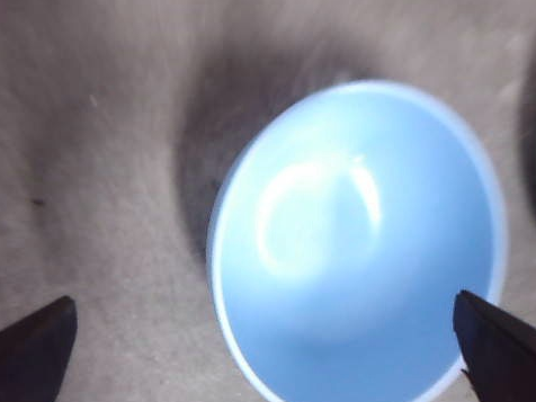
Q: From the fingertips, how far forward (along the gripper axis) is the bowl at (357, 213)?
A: 135 mm
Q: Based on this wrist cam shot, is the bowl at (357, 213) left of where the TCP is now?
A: no
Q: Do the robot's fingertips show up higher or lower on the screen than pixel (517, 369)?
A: higher
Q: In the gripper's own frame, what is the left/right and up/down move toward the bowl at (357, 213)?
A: right by 45 mm / down by 34 mm
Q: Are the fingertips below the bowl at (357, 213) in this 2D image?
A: yes
